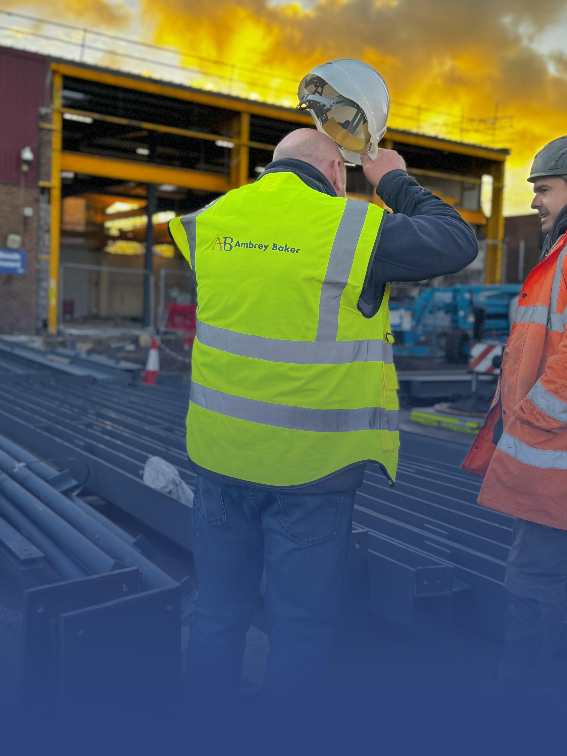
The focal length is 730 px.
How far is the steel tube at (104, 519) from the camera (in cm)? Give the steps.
Endpoints: (70, 497), (135, 543)
Actual size ≈ 45.7 cm
Apparent size = √((135 - 70)² + (543 - 497)²) = 80 px
Depth = focal length × actual size / apparent size = 730 × 45.7 / 80 = 417.0 cm
